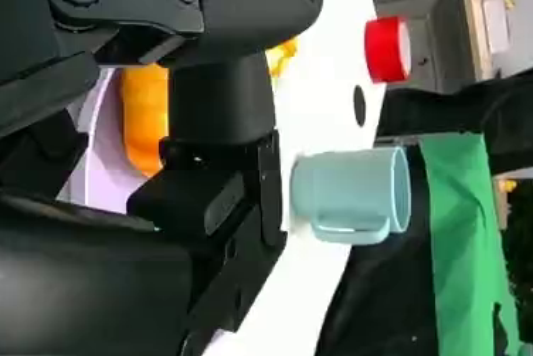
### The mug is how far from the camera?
48.0 centimetres

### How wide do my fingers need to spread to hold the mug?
11.2 centimetres

